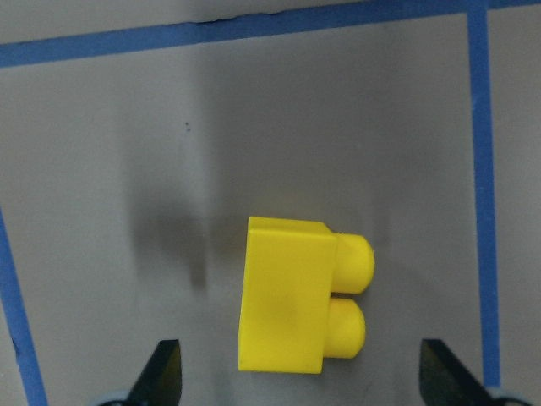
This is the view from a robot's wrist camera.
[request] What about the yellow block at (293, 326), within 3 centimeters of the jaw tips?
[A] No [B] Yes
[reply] B
